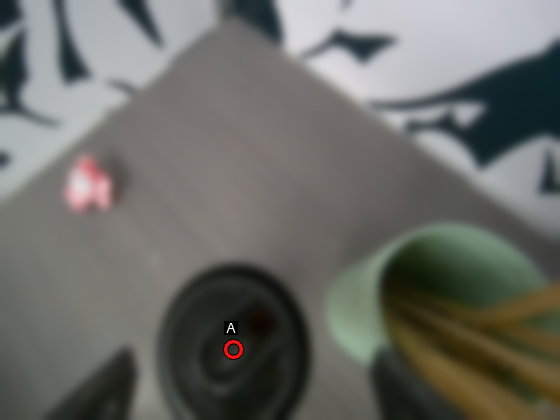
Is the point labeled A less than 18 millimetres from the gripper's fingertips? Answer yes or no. No.
